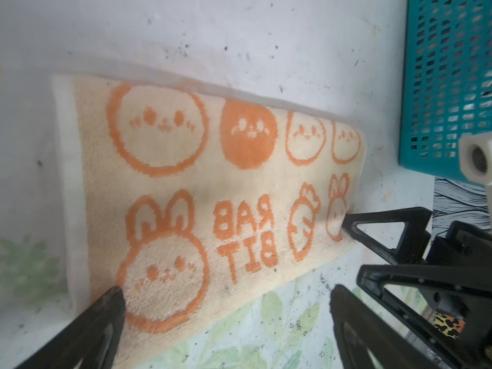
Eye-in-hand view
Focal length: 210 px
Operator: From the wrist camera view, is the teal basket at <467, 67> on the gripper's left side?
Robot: No.
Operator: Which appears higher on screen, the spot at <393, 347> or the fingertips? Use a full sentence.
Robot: In the picture, the fingertips appear higher than the spot at <393, 347>.
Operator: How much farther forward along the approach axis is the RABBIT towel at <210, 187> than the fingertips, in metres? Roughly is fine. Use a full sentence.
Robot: In the pointing direction, the distance still to close between the jaws and the RABBIT towel at <210, 187> is 0.05 m.
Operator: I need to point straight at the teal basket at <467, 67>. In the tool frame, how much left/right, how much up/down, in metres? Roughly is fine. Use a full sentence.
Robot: Move the gripper 0.29 m to the right and 0.09 m up.
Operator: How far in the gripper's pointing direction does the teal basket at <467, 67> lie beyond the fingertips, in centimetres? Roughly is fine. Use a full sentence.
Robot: Depth-wise, along the approach, the teal basket at <467, 67> lies in front of the fingers by 22 cm.
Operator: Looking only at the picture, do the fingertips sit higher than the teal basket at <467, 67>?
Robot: No.
